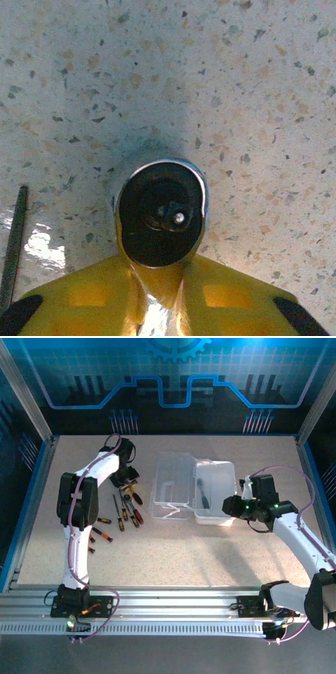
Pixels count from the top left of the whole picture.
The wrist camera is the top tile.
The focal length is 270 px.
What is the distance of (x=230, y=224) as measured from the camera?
0.308 ft

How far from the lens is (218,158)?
0.084 meters

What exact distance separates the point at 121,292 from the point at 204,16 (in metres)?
0.072

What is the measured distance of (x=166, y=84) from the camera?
0.074 metres

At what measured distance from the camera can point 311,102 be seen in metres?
0.084

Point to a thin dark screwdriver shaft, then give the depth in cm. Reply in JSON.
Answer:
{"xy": [14, 248], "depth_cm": 8.0}

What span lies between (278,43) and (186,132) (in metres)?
0.035

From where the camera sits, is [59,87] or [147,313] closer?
[59,87]

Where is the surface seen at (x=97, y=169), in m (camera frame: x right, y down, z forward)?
(-0.020, 0.000, 0.078)

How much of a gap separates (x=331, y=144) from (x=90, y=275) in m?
0.085

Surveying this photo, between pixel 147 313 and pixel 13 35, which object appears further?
pixel 147 313

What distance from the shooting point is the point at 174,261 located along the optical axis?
76mm

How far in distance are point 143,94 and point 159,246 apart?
4.2 cm

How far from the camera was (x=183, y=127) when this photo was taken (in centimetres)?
7.9

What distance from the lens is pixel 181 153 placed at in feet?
0.267

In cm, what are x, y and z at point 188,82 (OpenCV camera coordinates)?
(0.5, -2.3, 7.5)

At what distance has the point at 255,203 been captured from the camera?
0.093 m
